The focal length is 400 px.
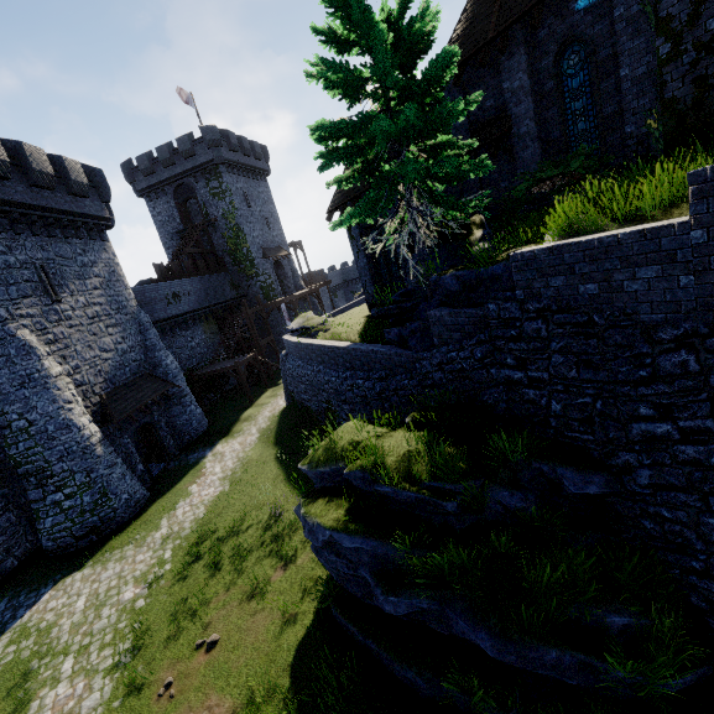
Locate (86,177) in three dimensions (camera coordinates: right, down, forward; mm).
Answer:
(-14640, -9673, 22006)

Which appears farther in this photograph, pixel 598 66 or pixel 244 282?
pixel 244 282

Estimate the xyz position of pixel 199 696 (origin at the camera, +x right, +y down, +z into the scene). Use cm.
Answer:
(-348, 753, 867)

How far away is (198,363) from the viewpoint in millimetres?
32971

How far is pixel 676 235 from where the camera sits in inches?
215

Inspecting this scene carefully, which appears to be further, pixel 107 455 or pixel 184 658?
pixel 107 455

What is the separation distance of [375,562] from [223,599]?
20.3 feet

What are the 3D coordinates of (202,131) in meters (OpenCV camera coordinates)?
(-14.48, -21.10, 38.08)

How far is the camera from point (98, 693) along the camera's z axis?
951 cm

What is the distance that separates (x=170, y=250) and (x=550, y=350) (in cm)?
4450

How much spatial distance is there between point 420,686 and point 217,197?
4252 centimetres

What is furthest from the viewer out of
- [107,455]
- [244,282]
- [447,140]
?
[244,282]

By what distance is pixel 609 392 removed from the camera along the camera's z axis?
685 cm

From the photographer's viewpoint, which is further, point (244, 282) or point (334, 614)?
point (244, 282)

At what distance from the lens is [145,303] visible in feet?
92.1

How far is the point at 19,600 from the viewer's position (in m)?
14.2

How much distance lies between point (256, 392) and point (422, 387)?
73.7 ft

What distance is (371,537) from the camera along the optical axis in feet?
25.9

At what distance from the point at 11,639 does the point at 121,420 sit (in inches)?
394

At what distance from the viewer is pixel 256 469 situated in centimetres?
1902

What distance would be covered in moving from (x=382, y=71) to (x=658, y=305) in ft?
25.7

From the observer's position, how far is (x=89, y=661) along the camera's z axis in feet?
34.6

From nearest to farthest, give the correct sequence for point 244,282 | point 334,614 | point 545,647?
point 545,647 < point 334,614 < point 244,282
